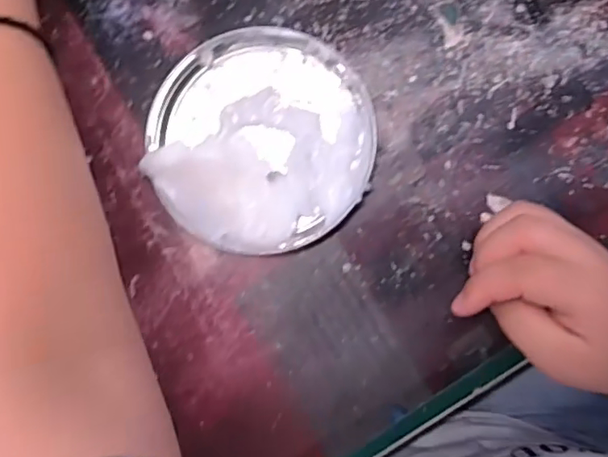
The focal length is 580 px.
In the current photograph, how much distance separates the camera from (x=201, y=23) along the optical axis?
13.79 inches

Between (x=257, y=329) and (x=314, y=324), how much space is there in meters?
0.033

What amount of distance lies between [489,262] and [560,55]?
150mm

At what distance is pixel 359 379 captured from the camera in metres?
0.334

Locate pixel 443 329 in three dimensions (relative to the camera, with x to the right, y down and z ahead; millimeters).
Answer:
(80, 57, 331)

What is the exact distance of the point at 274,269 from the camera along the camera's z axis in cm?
34.2

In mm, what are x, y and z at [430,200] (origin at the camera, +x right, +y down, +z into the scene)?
(75, -17, 333)

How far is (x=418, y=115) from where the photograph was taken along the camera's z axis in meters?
0.336

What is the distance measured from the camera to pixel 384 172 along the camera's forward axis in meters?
0.337

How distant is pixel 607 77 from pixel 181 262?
0.277 m

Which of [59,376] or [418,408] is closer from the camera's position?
[59,376]

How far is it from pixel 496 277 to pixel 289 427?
150 mm

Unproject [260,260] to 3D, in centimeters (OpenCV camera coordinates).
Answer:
(-2.4, 1.7, 34.2)

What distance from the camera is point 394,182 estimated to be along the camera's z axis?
0.336 meters

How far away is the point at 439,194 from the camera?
332 mm

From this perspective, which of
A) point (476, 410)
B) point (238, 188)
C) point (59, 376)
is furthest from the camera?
point (476, 410)

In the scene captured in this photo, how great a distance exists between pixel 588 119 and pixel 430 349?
0.165m

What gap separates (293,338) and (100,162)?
0.153 metres

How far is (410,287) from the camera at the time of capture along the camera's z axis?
33.3 centimetres

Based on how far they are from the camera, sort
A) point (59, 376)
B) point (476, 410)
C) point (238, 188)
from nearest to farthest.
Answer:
point (59, 376), point (238, 188), point (476, 410)

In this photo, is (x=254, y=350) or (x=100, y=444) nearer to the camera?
(x=100, y=444)

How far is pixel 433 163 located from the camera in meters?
0.334
